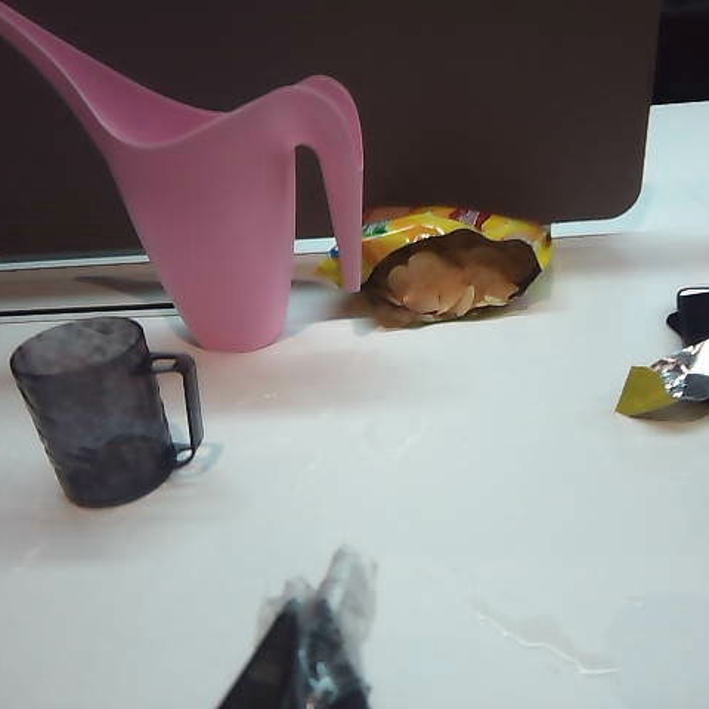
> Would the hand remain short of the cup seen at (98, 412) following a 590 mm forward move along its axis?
Nope.
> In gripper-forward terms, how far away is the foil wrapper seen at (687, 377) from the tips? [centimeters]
~32 cm.
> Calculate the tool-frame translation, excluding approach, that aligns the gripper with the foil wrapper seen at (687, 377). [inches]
8 in right / 7 in down.
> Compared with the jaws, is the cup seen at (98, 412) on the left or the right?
Left.
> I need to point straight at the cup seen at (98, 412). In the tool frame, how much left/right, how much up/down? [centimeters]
16 cm left / 15 cm down.
